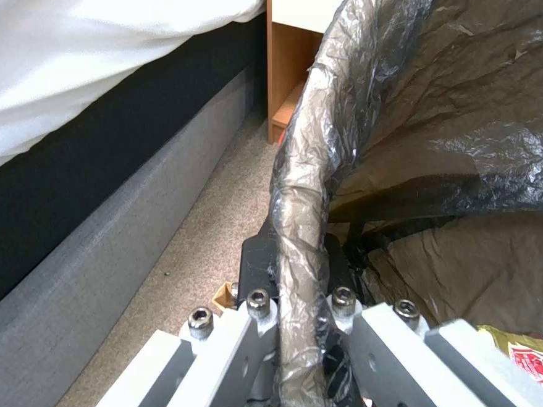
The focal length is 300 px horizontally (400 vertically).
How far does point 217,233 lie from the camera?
72.7 cm

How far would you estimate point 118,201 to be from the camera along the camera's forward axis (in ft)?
1.739

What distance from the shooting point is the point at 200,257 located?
688 mm

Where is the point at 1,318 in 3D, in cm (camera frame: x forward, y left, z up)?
(39.6, 36.9, -11.8)

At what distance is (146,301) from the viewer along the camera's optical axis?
24.65 inches

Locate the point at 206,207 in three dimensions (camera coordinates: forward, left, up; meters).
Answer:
(0.776, 0.170, -0.008)

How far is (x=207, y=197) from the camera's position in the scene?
0.797 m

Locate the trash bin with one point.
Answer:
(303, 184)

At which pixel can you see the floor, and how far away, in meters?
[214,227], 0.740 meters

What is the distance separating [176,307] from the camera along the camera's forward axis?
2.038 ft

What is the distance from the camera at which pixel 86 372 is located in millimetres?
543

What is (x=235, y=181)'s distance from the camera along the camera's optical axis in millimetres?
832
